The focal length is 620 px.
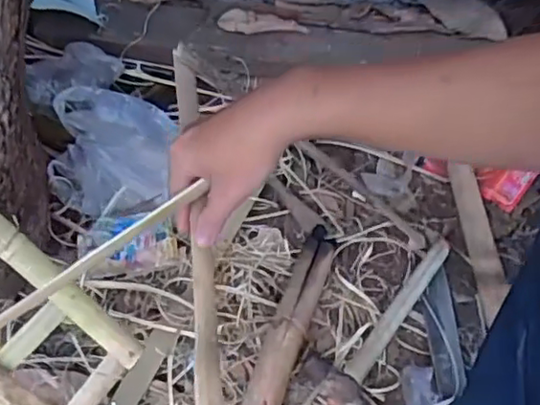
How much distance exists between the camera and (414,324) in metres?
0.837

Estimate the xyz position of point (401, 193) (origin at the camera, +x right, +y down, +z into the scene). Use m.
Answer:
(0.199, -0.013, 0.961)

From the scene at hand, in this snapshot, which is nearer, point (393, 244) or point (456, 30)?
point (393, 244)

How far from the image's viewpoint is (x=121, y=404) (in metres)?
0.705

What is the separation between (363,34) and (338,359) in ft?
1.763

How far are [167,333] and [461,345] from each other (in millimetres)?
380

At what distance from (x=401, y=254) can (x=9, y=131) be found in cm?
55.7

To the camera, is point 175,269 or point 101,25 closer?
point 175,269

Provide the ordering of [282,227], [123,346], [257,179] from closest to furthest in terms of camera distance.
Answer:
1. [257,179]
2. [123,346]
3. [282,227]

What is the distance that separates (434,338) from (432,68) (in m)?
0.522

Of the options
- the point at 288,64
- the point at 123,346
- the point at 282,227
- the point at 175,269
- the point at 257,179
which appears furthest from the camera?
the point at 288,64

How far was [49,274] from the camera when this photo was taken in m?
0.604

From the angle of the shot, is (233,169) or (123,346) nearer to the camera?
(233,169)

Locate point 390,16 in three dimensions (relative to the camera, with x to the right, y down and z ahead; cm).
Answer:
(19.9, -31.0, 105.4)

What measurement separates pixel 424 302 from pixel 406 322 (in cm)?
4.4

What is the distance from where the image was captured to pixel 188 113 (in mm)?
589

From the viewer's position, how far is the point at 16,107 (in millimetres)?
622

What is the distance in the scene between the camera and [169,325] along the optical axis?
75.1cm

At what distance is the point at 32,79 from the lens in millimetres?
969

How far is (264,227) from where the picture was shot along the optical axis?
0.885 metres

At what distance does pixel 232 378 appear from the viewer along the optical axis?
74.2cm

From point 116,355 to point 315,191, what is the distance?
1.389 feet

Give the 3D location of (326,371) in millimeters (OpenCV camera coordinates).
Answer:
(66, 202, 744)
